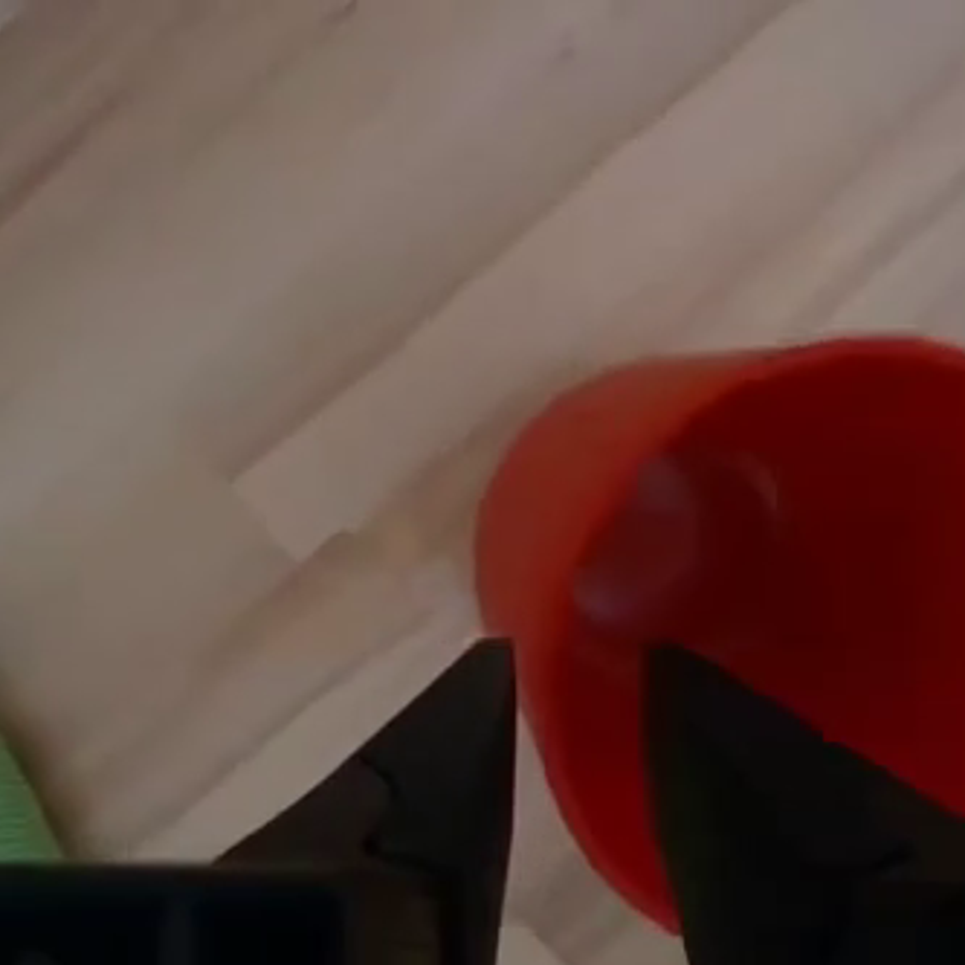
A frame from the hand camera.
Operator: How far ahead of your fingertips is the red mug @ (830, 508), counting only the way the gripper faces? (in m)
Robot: ~0.060 m
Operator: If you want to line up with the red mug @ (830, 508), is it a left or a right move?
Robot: right
